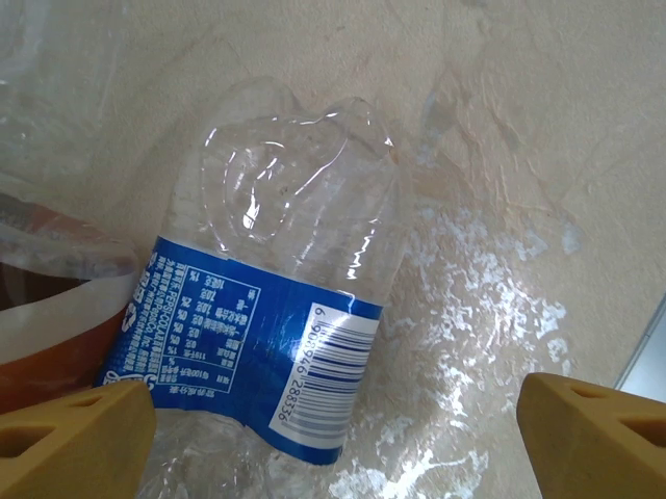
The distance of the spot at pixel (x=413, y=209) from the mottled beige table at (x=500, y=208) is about 3 centimeters.
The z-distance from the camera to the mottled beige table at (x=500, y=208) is 15 centimeters.
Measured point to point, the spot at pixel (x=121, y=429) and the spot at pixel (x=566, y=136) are 17 centimeters apart.
